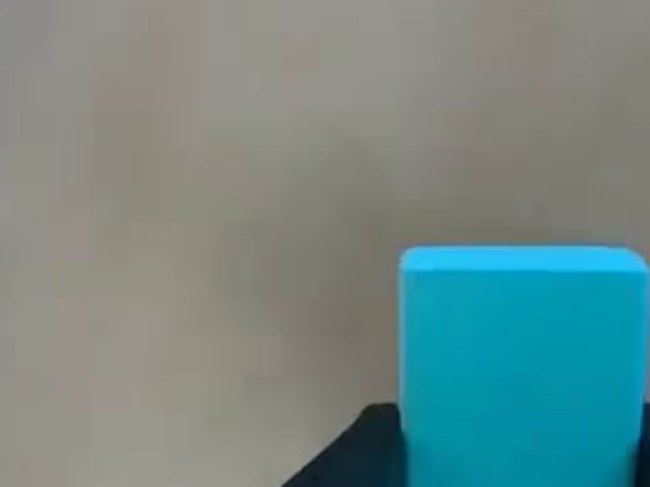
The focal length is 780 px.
The estimated depth of the point at <96, 134> from the camera is 12.8 cm.
The range from the camera to the point at <352, 39> is 11.6 cm.
The point at <146, 91> has a depth from the camera of 12.5 cm.
